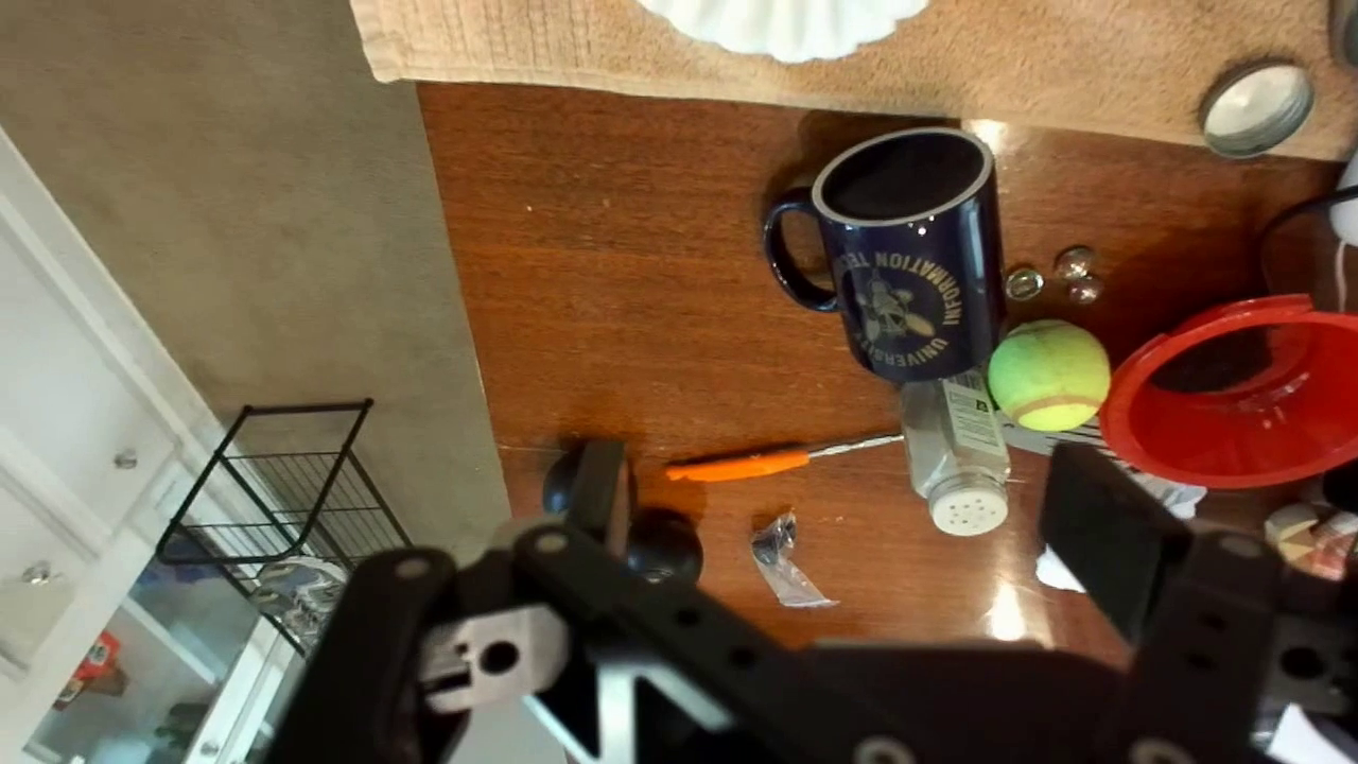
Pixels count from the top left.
<question>How wide should I open the fingers to get around the navy mug?
(A) 64 mm
(B) 122 mm</question>
<answer>(B)</answer>
<question>I need the actual distance from the navy mug @ x=921, y=278 to the wooden tabletop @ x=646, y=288, not the on-screen one.
(A) 341 mm
(B) 86 mm
(C) 680 mm
(D) 171 mm</question>
<answer>(D)</answer>
<question>Is the wooden tabletop farther from the camera than the navy mug, or is it the other way around?
(A) the navy mug
(B) the wooden tabletop</question>
<answer>(B)</answer>
